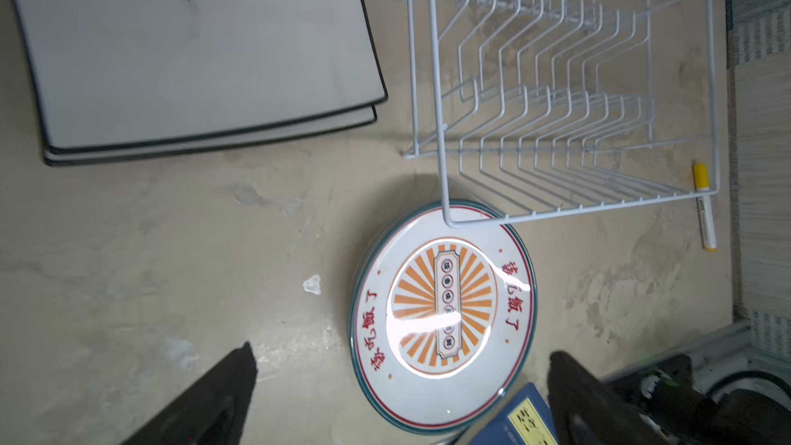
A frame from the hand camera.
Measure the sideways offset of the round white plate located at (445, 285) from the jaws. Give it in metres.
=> Right 0.049 metres
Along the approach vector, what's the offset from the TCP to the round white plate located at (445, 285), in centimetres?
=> 17.3 centimetres
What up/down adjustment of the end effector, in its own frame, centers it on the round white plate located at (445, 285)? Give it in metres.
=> Down 0.123 metres
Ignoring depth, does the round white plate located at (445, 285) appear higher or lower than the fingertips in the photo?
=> Higher
